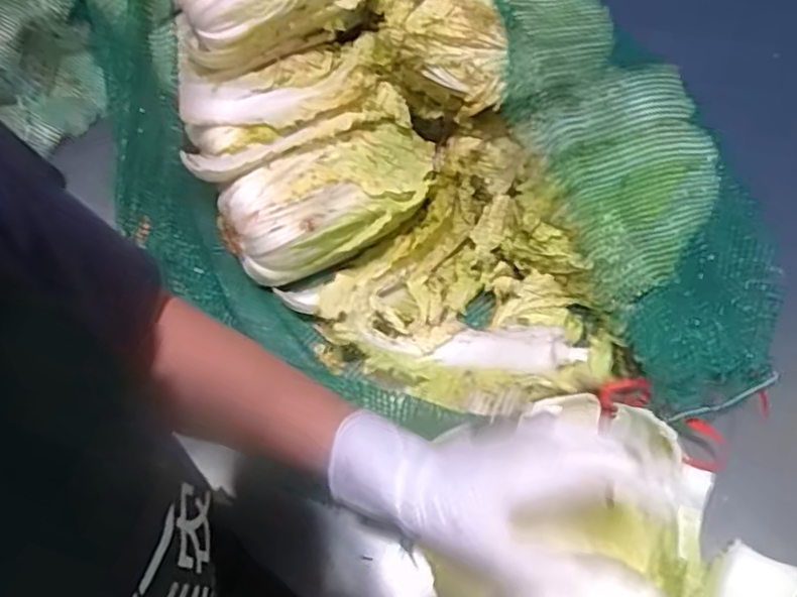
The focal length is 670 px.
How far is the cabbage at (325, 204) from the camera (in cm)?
66.7
